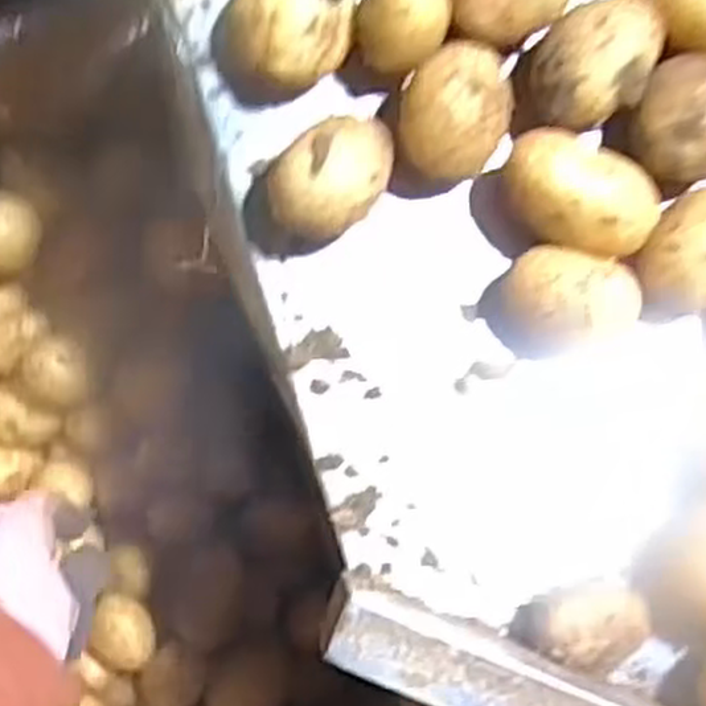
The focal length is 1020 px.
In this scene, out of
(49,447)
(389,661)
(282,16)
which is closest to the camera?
(389,661)

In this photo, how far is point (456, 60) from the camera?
0.385 meters

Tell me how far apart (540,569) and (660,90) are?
7.52 inches

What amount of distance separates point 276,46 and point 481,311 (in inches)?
5.08

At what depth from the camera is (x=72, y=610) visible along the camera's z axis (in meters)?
0.484

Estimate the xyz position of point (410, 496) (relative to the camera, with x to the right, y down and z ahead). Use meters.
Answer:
(0.023, 0.057, 0.407)

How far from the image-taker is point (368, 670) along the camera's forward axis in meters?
0.348

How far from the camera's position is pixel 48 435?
2.018 feet

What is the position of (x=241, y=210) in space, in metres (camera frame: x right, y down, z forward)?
(-0.045, -0.056, 0.409)

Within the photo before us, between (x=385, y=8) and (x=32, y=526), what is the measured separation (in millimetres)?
297

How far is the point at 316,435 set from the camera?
0.404 m

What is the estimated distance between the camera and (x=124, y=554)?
0.596 m

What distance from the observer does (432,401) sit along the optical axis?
1.353 feet

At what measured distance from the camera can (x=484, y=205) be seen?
41.4cm

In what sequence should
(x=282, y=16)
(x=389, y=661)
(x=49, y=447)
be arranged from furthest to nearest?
(x=49, y=447), (x=282, y=16), (x=389, y=661)

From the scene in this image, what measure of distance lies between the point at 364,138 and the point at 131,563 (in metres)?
0.321

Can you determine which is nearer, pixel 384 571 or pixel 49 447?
pixel 384 571

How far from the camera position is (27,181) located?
62.1 centimetres

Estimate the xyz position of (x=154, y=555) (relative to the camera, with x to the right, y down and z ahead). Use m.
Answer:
(-0.118, 0.120, 0.595)

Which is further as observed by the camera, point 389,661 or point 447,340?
point 447,340

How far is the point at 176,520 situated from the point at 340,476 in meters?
0.225

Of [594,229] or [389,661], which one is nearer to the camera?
[389,661]
